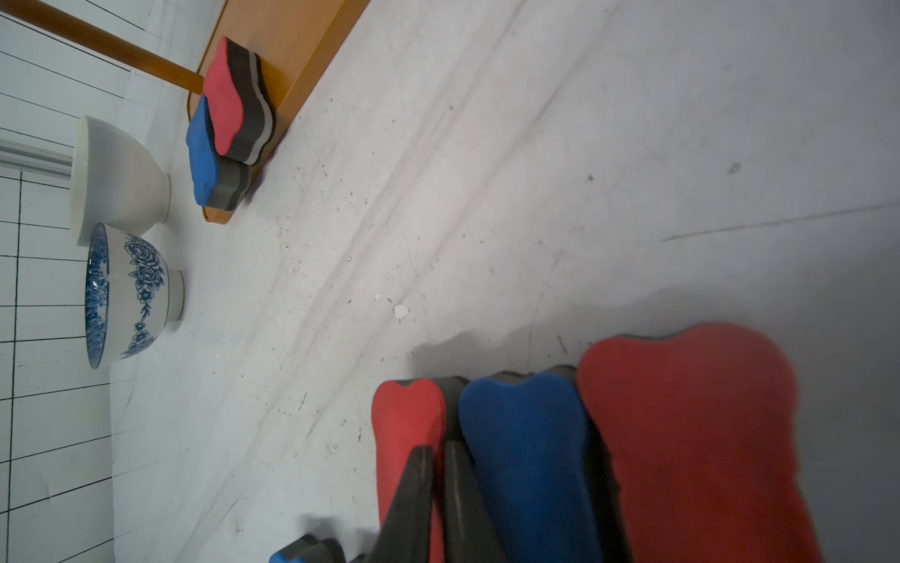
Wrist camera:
Identify whether the white bowl at (132, 288) is left or right of the gripper in the image. Return JSON. -> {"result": "left"}
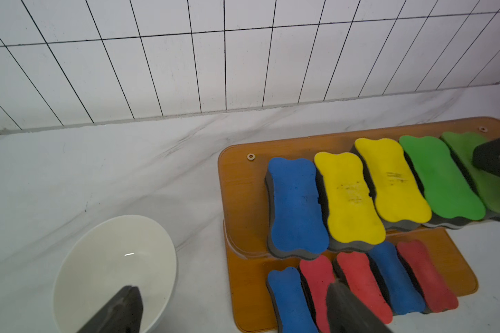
Identify whether the white bowl at (123, 253) is left or right of the gripper in the image. Return JSON. -> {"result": "left"}
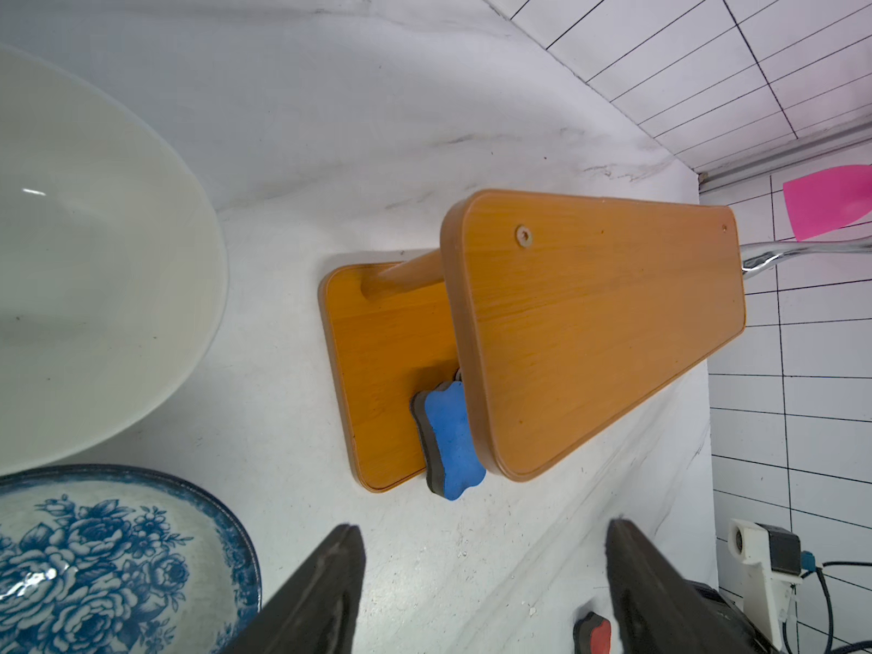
Identify whether the white bowl at (80, 260) is left or right of the gripper in the image. Return JSON. -> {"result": "left"}
